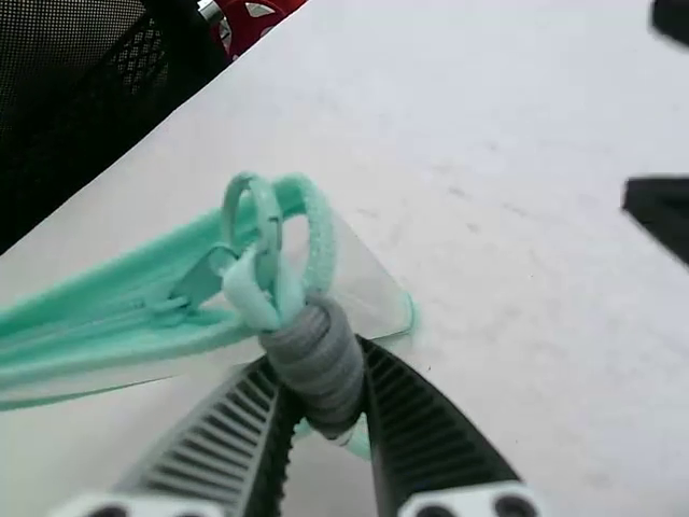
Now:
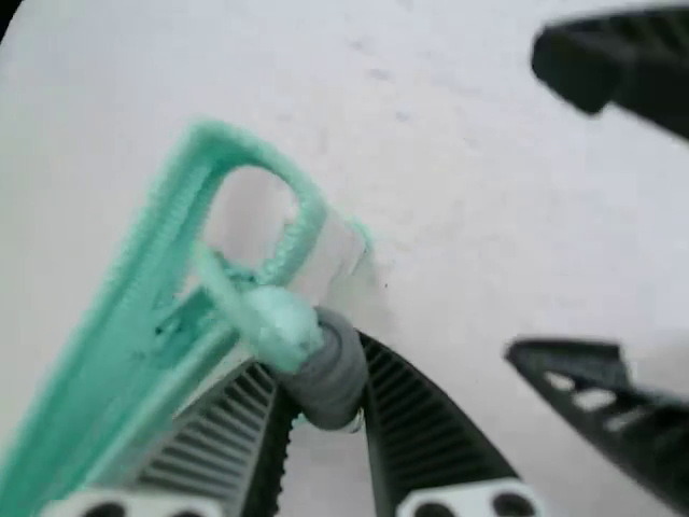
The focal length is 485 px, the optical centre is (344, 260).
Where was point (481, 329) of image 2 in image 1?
[527, 429]
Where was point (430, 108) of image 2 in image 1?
[499, 216]
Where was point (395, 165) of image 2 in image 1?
[460, 258]
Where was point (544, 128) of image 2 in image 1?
[608, 248]
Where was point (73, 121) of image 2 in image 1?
[188, 184]
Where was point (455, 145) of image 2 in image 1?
[520, 250]
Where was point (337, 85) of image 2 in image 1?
[418, 187]
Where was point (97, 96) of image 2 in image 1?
[214, 168]
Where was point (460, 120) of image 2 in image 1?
[527, 229]
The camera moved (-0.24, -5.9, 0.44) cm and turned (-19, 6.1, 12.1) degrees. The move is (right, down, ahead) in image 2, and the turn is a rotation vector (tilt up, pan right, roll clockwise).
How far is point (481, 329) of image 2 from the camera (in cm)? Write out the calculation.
Same point in image 1: (527, 429)
Lens distortion: small
With the camera's turn undone = (527, 429) rotated by (19, -6.1, -12.1) degrees = (476, 227)
Disparity in y = 227 − 329 = -102 px
Pixels from centre = 227 − 260 = -33 px
Depth = (focal length × move down − pixels from centre × move ahead) / disparity = (485 × (-5.9) − (-33) × 0.44) / (-102) = (-2861.5 − (-14.52)) / (-102) = -2846.98 / (-102) = 27.9 cm
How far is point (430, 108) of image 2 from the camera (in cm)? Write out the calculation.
Same point in image 1: (499, 216)
Lens distortion: small
With the camera's turn undone = (499, 216) rotated by (19, -6.1, -12.1) degrees = (425, 17)
Disparity in y = 17 − 108 = -91 px
Pixels from centre = 17 − 260 = -243 px
Depth = (focal length × move down − pixels from centre × move ahead) / disparity = (485 × (-5.9) − (-243) × 0.44) / (-91) = (-2861.5 − (-106.92)) / (-91) = -2754.58 / (-91) = 30.3 cm
